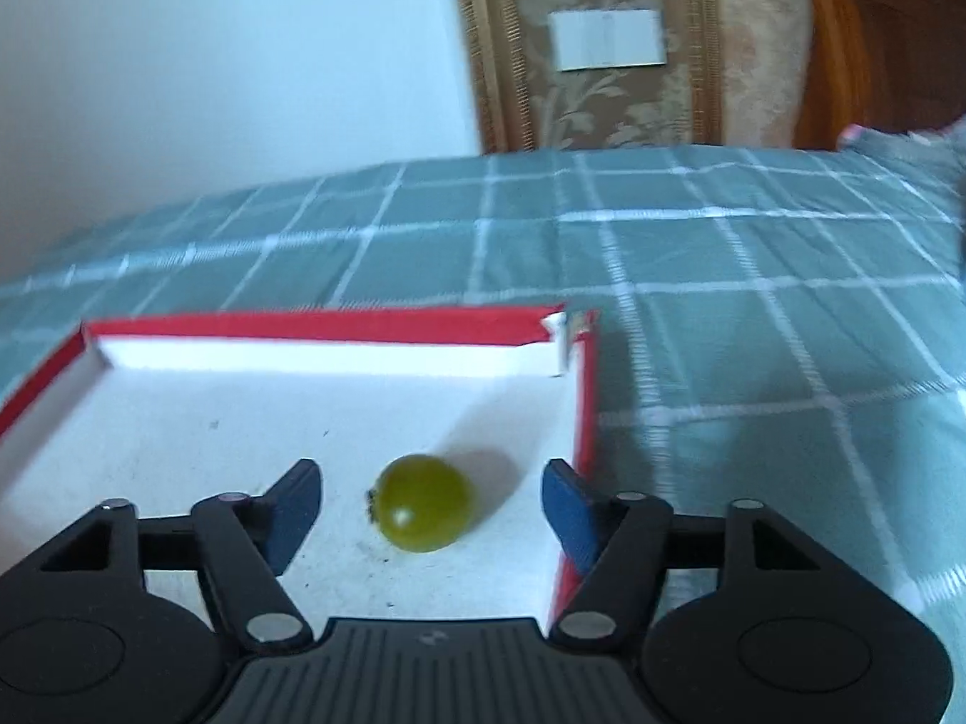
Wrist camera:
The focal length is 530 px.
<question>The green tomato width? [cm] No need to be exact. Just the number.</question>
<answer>3</answer>
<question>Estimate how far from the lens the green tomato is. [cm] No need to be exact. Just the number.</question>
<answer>17</answer>
